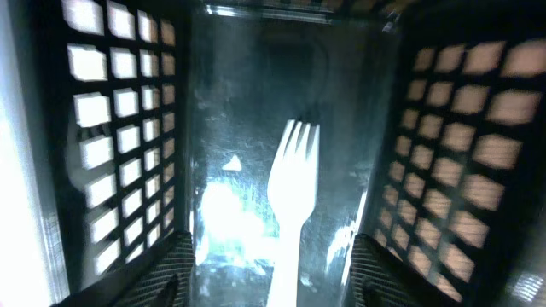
Of the two, the spot at pixel (x=293, y=89) and the spot at pixel (x=62, y=32), the one nearest the camera is the spot at pixel (x=62, y=32).
The estimated distance from the spot at pixel (x=255, y=23) to the spot at pixel (x=332, y=111) is 5.6 centimetres.
The direct distance between the spot at pixel (x=62, y=32) and the spot at pixel (x=293, y=89) works out to 9.4 centimetres.
Measured from the camera, the spot at pixel (x=102, y=271) is 9.4 centimetres away.
From the viewpoint of this photo, the spot at pixel (x=332, y=111) is 14.0 centimetres away.
